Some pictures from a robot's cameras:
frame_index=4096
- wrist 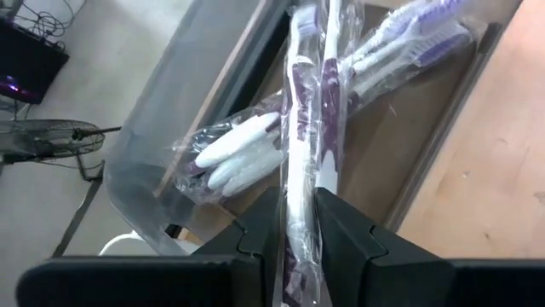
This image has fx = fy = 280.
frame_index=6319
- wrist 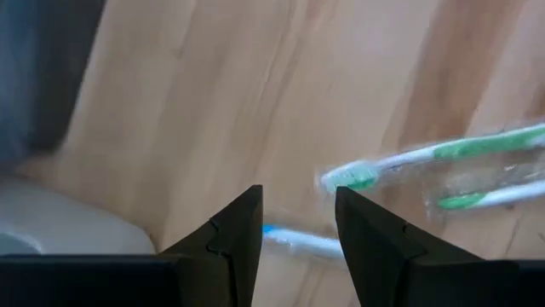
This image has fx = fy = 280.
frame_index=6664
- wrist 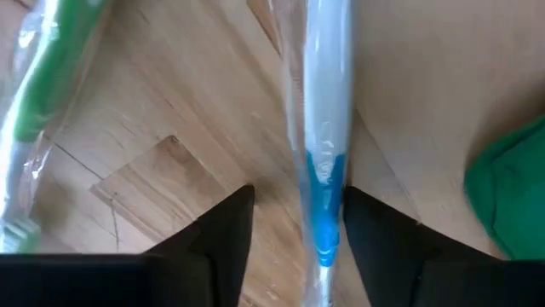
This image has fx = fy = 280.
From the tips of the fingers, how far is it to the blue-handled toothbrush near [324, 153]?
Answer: 3 centimeters
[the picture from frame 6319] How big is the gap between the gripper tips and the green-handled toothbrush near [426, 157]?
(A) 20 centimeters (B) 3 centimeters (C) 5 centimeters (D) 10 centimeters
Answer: D
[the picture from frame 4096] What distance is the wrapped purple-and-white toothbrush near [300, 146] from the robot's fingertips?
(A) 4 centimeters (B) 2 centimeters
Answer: B
